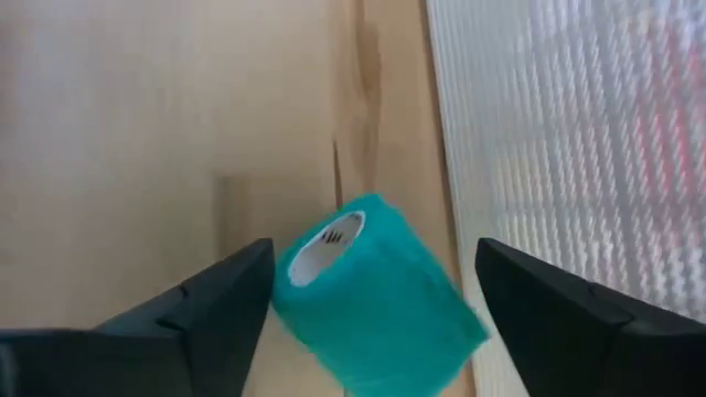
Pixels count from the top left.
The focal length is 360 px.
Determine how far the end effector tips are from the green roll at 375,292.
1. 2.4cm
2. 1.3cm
1
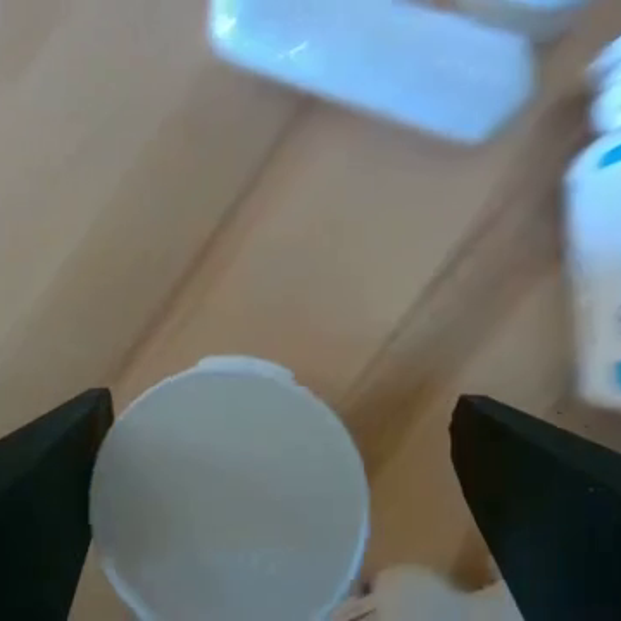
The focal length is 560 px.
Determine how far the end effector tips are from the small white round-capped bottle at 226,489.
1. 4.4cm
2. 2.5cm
2
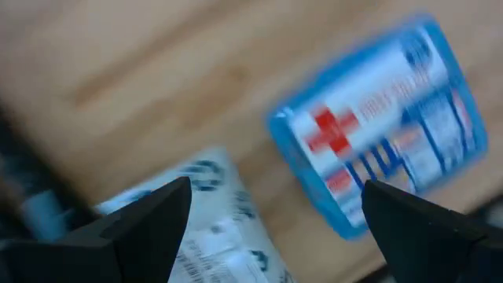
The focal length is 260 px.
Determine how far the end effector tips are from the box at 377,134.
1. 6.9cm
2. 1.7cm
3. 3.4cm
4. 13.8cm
4
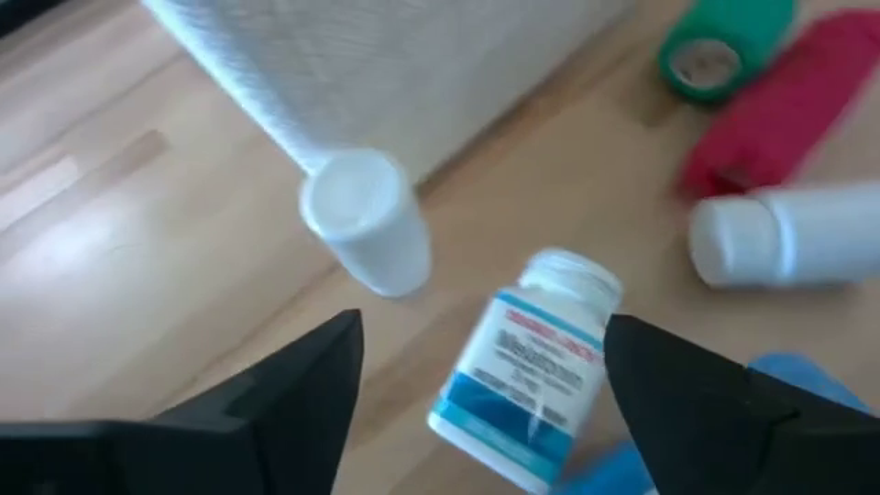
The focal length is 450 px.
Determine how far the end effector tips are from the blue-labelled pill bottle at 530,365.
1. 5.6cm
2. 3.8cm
1
